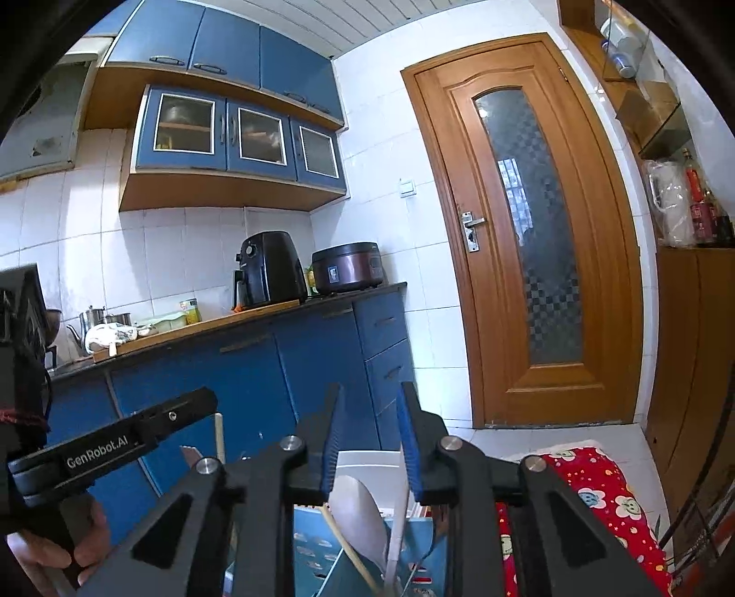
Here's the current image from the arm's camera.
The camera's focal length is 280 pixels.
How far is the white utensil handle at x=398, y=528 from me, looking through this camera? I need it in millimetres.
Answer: ~119mm
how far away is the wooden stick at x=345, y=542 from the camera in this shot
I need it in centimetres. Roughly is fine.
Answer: ~12cm
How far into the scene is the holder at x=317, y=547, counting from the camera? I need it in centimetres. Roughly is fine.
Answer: ~14cm
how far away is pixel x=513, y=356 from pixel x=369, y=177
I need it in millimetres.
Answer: ~1132mm
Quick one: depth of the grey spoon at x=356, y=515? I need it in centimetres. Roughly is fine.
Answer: ~12cm
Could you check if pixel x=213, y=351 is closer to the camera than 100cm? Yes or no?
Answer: yes
